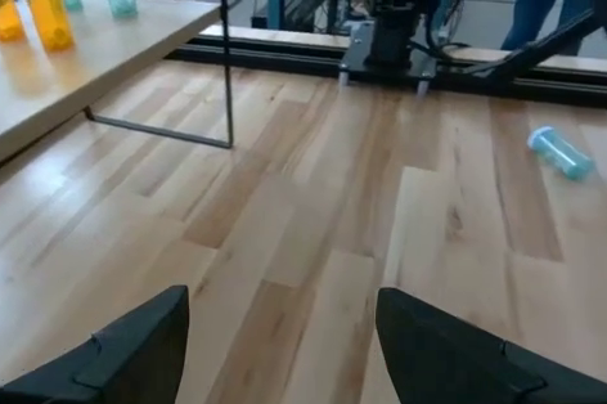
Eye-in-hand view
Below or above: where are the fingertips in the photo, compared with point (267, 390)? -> Above.
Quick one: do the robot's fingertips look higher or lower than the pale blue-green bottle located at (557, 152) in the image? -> Lower.
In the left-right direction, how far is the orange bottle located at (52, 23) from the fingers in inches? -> Left: 6.1 inches.
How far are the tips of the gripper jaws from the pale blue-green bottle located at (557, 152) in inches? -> 17.3 inches.
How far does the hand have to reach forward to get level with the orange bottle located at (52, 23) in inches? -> 9.2 inches.
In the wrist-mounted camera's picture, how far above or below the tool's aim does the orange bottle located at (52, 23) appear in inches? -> Up: 3.8 inches.
